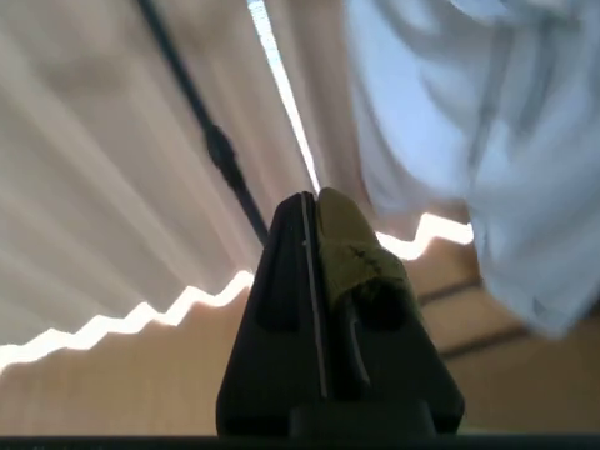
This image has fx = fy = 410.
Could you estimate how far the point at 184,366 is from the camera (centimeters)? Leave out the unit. 123
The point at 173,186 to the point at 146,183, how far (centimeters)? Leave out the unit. 6
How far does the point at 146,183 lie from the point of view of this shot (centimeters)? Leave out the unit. 87
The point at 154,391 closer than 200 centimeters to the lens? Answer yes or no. Yes.
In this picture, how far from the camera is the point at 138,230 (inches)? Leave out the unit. 39
